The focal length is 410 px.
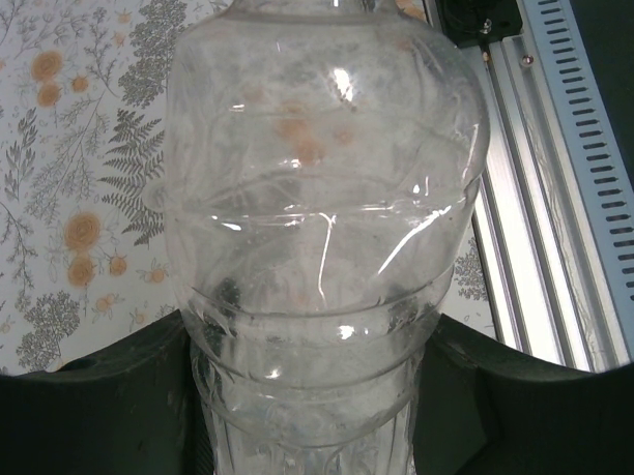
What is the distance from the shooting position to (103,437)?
0.203ft

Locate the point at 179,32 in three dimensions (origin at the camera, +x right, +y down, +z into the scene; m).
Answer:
(-0.153, -0.229, 0.446)

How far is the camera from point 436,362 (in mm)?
95

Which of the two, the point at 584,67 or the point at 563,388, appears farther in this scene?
the point at 584,67

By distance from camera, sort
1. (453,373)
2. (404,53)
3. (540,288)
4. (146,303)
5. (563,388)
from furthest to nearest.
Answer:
(404,53), (146,303), (540,288), (453,373), (563,388)

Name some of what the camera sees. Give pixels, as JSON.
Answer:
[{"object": "clear bottle", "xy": [323, 197]}]

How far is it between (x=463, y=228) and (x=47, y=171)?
1.398 ft

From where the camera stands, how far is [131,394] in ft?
0.228

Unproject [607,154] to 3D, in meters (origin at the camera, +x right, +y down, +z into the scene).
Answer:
(0.251, -0.072, 0.352)

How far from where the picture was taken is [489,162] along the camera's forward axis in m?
0.364

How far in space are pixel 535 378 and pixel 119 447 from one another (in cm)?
6.9

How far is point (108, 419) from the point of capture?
0.204 ft

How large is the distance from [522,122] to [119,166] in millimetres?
395

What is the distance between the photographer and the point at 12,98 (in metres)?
0.455

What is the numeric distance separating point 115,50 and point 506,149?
429mm

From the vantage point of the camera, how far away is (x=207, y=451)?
0.116 m

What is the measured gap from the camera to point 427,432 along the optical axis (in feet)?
0.344

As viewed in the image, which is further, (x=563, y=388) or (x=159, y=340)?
(x=159, y=340)
